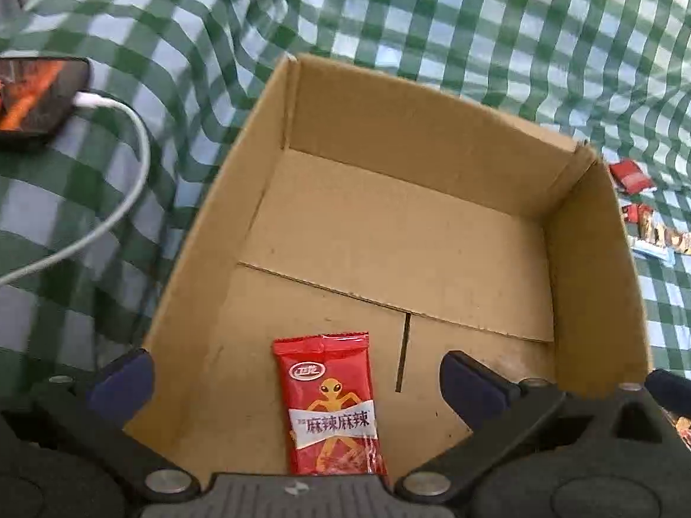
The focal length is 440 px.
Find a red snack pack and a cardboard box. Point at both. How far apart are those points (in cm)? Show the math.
Red snack pack: at (323, 370), depth ≈ 27.7 cm
Cardboard box: at (408, 213), depth ≈ 37.1 cm
Offset across the image ≈ 13.4 cm
Depth offset = 37.1 − 27.7 = 9.4 cm
Straight-line distance = √(offset across the image² + depth offset²) = √(13.4² + 9.4²) = 16.4 cm
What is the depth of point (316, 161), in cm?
39.1
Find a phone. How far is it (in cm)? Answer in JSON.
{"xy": [9, 102], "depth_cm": 20.6}
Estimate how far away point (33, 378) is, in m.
0.19
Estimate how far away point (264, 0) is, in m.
0.47
